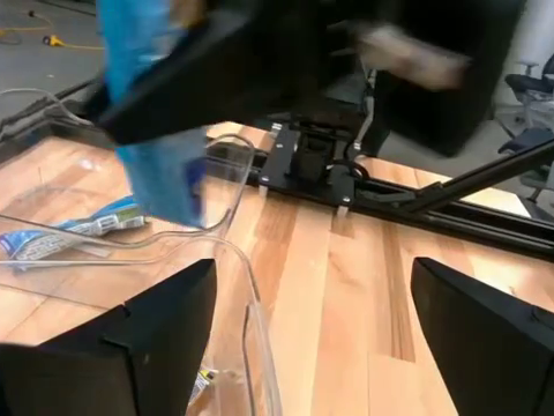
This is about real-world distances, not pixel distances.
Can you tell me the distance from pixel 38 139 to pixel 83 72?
2887 millimetres

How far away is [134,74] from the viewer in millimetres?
120

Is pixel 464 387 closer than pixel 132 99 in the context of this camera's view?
Yes

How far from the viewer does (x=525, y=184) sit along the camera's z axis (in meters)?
2.044

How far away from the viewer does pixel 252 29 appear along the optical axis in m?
0.119

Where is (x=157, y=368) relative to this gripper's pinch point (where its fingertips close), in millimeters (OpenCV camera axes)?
(-34, 9, -41)

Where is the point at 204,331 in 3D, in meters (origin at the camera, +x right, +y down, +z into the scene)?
(-0.018, 0.031, 0.094)

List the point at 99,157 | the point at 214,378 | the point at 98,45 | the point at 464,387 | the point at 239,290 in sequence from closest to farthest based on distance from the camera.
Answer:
the point at 464,387 < the point at 214,378 < the point at 239,290 < the point at 99,157 < the point at 98,45

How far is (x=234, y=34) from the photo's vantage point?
0.117 meters

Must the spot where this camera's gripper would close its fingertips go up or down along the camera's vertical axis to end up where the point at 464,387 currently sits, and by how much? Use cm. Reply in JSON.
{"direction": "down", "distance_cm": 1.9}

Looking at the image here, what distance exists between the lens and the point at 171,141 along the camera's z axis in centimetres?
13.7

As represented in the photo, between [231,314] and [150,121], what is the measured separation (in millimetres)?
241

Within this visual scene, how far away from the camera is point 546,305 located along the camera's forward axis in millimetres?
414

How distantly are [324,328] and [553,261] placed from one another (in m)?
0.362

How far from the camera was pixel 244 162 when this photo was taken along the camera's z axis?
1.744 ft

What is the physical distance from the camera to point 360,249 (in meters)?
0.440

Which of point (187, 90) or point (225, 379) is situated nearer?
point (187, 90)

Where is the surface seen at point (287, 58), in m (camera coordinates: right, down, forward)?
(0.004, -0.052, 0.131)

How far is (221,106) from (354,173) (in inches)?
16.46

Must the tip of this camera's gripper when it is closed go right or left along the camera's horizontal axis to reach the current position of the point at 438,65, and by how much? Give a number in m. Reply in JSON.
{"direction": "right", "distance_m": 0.039}

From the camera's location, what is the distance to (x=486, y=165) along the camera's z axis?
1.463 ft

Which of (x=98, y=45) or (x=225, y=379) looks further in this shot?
(x=98, y=45)

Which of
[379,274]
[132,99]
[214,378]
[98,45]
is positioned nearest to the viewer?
[132,99]

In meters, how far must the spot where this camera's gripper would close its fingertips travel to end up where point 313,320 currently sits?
0.247

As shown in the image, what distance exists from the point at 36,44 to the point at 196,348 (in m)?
4.066

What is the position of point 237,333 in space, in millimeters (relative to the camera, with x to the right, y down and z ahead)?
(-34, 106, 316)

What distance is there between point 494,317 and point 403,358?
0.286 m
